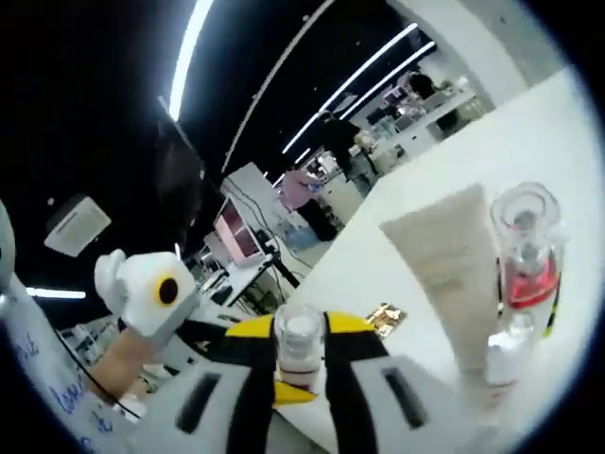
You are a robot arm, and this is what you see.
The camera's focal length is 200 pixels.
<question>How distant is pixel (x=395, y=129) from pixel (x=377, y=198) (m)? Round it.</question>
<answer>3.49 m or so.</answer>
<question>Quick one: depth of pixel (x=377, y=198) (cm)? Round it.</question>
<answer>About 83 cm.</answer>
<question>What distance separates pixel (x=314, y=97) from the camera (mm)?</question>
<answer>It's 3967 mm away.</answer>
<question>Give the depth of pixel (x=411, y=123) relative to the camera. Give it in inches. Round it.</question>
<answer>117 in from the camera.</answer>
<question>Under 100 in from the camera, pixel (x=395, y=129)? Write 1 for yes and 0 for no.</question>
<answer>0</answer>
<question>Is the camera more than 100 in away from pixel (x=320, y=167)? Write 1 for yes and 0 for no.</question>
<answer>1</answer>
